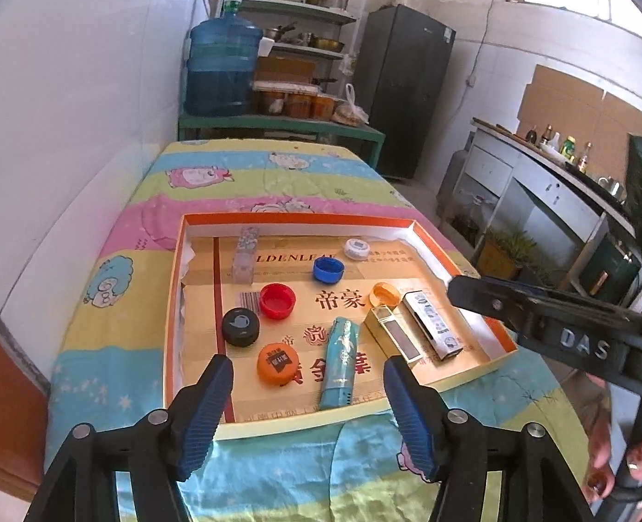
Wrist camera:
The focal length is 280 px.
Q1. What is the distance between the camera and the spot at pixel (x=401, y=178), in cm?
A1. 234.6 cm

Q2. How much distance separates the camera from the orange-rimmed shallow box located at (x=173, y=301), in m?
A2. 0.196 m

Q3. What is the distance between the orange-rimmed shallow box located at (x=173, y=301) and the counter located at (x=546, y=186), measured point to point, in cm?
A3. 136.8 cm

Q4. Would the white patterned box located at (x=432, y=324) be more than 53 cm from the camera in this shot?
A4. Nope

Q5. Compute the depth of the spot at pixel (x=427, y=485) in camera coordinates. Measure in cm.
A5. 14.2 cm

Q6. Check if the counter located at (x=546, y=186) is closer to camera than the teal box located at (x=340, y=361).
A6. Nope

